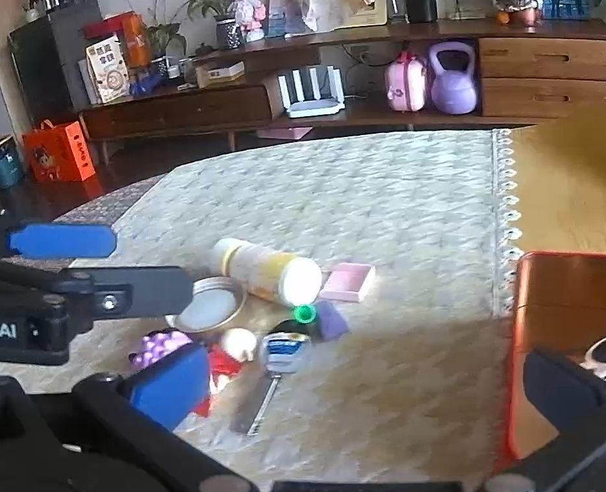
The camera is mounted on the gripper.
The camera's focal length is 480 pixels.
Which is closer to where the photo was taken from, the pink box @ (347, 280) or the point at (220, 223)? That would be the pink box @ (347, 280).
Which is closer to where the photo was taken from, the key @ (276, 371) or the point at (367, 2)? That would be the key @ (276, 371).
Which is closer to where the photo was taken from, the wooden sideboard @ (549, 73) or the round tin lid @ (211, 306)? That would be the round tin lid.
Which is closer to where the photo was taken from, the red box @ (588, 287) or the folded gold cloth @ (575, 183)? That would be the red box.
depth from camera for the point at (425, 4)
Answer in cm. Depth: 169.0 centimetres.
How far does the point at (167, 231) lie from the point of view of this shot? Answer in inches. Approximately 24.2 inches.
